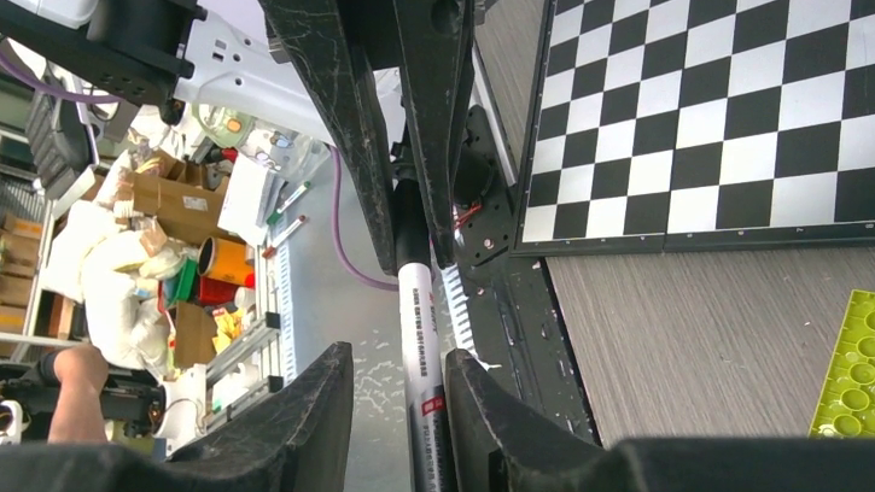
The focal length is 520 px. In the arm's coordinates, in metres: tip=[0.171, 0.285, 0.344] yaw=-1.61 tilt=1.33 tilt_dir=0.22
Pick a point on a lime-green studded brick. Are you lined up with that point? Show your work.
Lime-green studded brick: pixel (871, 358)
Spot straight below the gripper: (732, 427)
Gap right in the picture ≈ 0.085 m
Gap up in the picture ≈ 0.032 m
Picture right, in the arm's axes = (cos(yaw), sin(yaw)) = (cos(-1.61), sin(-1.61)) = (-0.039, -0.999)
Picture up, in the arm's axes = (-sin(yaw), cos(yaw)) = (0.999, -0.039)
Move = gap right × picture right + gap up × picture up = 0.085 × (-0.039, -0.999) + 0.032 × (0.999, -0.039) = (0.029, -0.086) m
Goal = tip + move = (0.171, 0.285) + (0.029, -0.086) = (0.200, 0.199) m
Distance to move = √(0.029² + (-0.086)²) = 0.091 m
Lined up (within 0.02 m)? 0.091 ≥ 0.02, so no
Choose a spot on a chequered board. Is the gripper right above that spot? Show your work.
Chequered board: pixel (722, 135)
Spot straight below the gripper: (732, 427)
Gap right in the picture ≈ 0.039 m
Gap up in the picture ≈ 0.216 m
Picture right, in the arm's axes = (cos(yaw), sin(yaw)) = (cos(-1.61), sin(-1.61)) = (-0.039, -0.999)
Picture up, in the arm's axes = (-sin(yaw), cos(yaw)) = (0.999, -0.039)
Move = gap right × picture right + gap up × picture up = 0.039 × (-0.039, -0.999) + 0.216 × (0.999, -0.039) = (0.214, -0.047) m
Goal = tip + move = (0.171, 0.285) + (0.214, -0.047) = (0.385, 0.238) m
Distance to move = √(0.214² + (-0.047)²) = 0.219 m
Lined up (within 0.02 m)? 0.219 ≥ 0.02, so no
